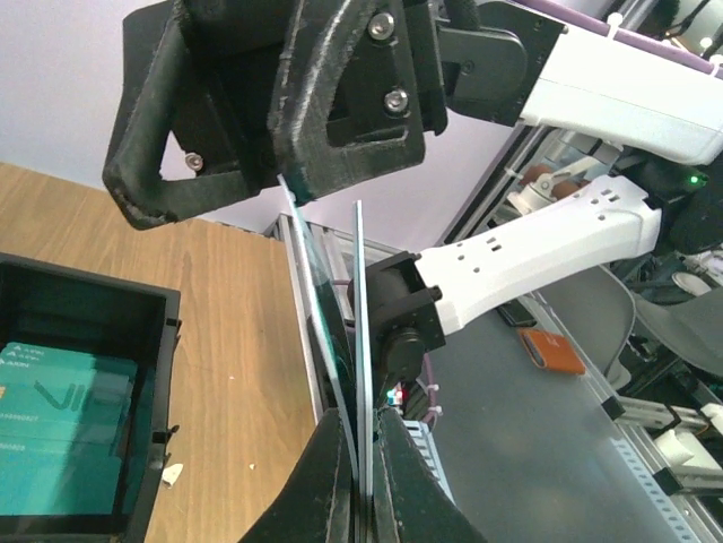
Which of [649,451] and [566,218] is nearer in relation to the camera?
[566,218]

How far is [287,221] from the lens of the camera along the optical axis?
0.66 m

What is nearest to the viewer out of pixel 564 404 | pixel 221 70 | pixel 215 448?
pixel 221 70

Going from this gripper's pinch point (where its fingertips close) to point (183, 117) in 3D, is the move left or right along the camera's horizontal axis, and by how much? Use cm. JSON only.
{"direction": "left", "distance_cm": 5.8}

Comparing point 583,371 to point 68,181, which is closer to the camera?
point 68,181

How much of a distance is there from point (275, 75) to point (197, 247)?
15.73 inches

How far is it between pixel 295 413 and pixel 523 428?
313mm

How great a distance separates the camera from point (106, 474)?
283mm

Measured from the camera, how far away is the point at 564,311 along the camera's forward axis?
955 millimetres

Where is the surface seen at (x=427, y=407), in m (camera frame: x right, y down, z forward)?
(0.075, 0.145, 0.488)

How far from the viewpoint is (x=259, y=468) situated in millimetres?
345

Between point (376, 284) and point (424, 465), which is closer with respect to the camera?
point (424, 465)

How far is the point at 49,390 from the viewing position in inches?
11.74

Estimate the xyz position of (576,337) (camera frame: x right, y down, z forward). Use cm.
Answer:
(47.4, 13.4, 96.2)

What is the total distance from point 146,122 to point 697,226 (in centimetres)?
38.9

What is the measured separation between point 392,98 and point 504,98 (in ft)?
0.41

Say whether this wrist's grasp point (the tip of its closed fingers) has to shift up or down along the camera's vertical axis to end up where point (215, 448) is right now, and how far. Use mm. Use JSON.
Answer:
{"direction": "down", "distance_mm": 99}

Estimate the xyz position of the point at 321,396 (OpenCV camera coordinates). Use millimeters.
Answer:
(-37, 116, 429)

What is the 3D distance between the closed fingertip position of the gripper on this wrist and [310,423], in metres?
0.33

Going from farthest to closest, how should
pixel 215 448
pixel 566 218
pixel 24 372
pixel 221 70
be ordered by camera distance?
1. pixel 566 218
2. pixel 215 448
3. pixel 24 372
4. pixel 221 70

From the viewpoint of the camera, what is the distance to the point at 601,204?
0.36 meters

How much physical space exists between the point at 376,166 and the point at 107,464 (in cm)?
28.1

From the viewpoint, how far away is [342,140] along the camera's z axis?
0.14 metres

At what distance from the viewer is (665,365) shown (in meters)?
1.45

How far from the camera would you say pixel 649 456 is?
0.65m

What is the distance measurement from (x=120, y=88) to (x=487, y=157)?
504 mm

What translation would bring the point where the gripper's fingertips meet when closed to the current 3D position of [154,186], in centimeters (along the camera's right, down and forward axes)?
(-4.9, -5.5, 0.8)
